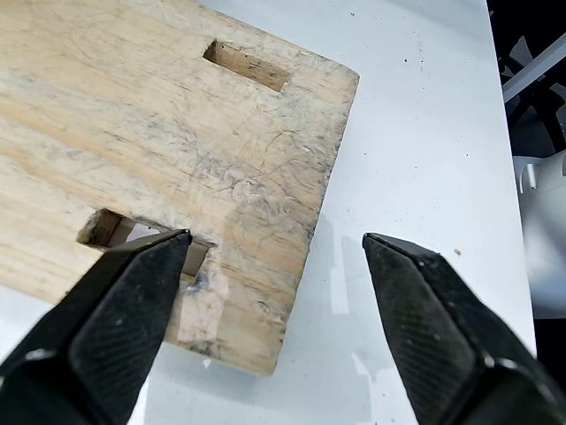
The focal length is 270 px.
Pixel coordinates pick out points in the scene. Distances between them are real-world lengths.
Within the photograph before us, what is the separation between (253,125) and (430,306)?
0.09 m

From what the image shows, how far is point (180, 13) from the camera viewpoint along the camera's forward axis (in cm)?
12.5

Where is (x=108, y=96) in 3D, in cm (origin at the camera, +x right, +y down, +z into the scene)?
(-6.8, -5.1, 10.6)

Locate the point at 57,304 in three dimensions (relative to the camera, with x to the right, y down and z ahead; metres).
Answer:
(-0.047, 0.016, 0.056)

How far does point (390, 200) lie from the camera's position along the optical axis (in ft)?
0.47

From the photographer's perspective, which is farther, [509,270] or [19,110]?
[509,270]

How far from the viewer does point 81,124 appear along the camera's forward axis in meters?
0.10

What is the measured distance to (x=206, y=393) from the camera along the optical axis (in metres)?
0.10

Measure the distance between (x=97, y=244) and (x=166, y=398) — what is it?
0.193ft

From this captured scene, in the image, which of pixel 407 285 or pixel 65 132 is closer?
pixel 407 285

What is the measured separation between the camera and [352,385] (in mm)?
110

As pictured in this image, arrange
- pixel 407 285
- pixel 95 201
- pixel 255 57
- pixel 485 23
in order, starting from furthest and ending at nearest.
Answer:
pixel 485 23, pixel 255 57, pixel 95 201, pixel 407 285

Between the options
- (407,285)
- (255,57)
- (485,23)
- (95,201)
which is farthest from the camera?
(485,23)

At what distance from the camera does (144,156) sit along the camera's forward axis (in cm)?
10.1

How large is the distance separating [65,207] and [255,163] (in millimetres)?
65

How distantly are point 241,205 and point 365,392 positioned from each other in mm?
91

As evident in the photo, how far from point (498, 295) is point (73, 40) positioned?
0.23m

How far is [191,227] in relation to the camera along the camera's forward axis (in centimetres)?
9.4

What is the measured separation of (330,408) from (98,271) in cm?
9.6

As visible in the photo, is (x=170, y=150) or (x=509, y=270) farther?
(x=509, y=270)

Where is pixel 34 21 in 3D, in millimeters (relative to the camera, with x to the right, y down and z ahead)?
(-104, -86, 108)

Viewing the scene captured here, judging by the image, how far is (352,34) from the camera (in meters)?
0.18

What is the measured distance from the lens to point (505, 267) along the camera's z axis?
0.15m
